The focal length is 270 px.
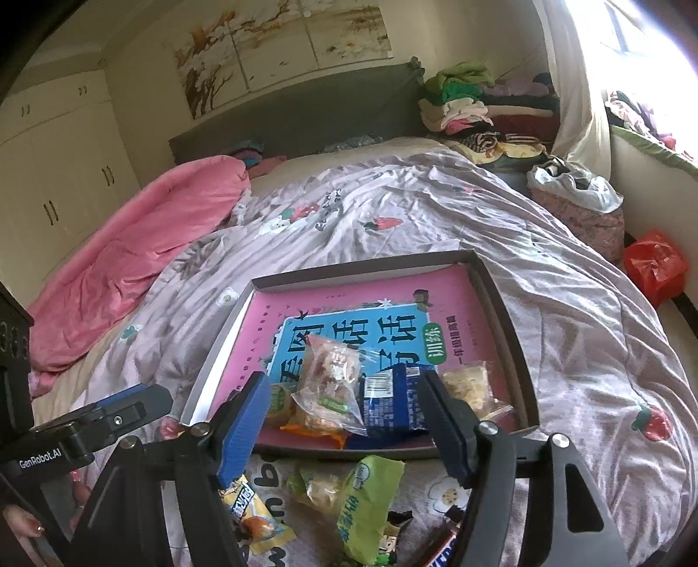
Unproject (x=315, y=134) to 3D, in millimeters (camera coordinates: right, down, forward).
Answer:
(-228, -1267, 1691)

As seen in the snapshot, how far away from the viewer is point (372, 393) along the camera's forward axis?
0.635 feet

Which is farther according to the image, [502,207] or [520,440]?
[502,207]

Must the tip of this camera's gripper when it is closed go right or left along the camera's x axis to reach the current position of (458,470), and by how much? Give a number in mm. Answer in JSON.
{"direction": "right", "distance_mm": 32}

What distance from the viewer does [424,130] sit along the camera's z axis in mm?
1586

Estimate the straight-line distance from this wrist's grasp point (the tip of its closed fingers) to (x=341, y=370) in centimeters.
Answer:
5.4

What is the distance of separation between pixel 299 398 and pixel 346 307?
0.154 meters

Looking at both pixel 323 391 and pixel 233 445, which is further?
pixel 323 391

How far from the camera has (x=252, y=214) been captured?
28.63 inches

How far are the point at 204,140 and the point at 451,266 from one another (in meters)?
2.387

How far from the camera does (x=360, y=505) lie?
127 mm

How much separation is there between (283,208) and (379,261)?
44.0cm

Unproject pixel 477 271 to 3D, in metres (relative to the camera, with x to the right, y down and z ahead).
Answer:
(0.151, -0.038, 0.281)

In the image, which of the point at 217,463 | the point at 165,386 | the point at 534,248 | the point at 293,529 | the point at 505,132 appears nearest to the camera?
the point at 217,463

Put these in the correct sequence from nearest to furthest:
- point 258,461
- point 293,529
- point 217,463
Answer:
point 217,463 → point 293,529 → point 258,461

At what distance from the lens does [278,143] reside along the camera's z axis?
1749mm

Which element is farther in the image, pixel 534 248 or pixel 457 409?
pixel 534 248

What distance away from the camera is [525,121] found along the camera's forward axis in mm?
1019

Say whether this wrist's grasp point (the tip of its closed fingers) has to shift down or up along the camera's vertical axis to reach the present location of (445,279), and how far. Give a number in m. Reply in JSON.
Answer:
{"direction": "up", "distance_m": 0.066}

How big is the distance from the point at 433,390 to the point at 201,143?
2531 mm

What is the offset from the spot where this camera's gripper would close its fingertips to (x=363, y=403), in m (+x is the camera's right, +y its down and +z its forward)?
(0.012, 0.036, 0.059)

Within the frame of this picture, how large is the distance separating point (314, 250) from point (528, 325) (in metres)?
0.352

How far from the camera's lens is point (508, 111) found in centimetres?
104.2

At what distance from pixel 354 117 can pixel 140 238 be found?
168.5cm

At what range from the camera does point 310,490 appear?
0.489ft

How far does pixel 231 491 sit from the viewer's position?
0.148m

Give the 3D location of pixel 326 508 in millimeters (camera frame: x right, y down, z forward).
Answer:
(-13, 134, 140)
